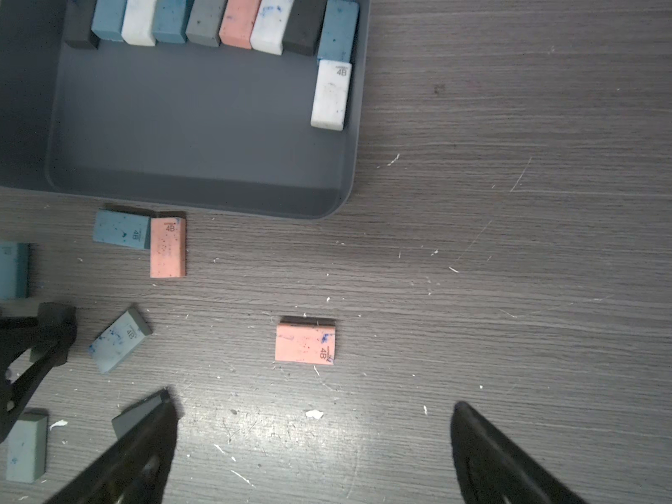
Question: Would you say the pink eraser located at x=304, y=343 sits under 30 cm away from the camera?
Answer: yes

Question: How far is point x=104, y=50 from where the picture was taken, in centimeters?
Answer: 23.3 cm

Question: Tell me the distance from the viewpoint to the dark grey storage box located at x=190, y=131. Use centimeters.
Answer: 22.6 cm

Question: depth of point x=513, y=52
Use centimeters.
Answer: 22.0 cm

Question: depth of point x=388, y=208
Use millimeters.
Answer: 218 mm

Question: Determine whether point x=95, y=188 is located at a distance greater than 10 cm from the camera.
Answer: yes

